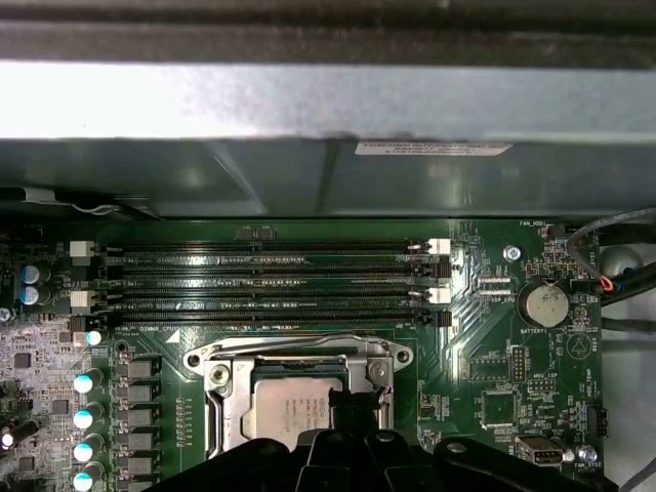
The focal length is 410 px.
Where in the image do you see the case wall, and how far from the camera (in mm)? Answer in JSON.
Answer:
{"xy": [309, 114], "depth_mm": 36}

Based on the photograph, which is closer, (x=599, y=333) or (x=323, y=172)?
(x=323, y=172)

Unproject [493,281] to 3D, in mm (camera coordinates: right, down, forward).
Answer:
(77, 14, 189)

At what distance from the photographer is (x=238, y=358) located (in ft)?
0.579

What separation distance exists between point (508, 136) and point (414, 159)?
0.052m

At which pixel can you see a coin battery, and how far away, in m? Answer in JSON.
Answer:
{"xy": [543, 303], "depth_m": 0.183}

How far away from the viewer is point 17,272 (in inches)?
6.98

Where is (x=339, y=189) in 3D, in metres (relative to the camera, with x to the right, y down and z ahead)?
(0.003, -0.019, 0.122)

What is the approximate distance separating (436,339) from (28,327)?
0.183 metres

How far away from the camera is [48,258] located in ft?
0.585

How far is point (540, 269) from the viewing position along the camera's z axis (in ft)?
0.623

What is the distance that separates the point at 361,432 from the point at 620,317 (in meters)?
0.166

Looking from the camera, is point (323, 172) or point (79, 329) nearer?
point (323, 172)

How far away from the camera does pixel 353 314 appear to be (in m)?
0.183

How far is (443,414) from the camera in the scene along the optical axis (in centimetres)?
18.6

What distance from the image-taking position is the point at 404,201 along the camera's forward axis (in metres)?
0.148

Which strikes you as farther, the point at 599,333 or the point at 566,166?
the point at 599,333

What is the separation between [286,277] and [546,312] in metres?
0.119

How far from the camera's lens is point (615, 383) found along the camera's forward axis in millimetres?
206
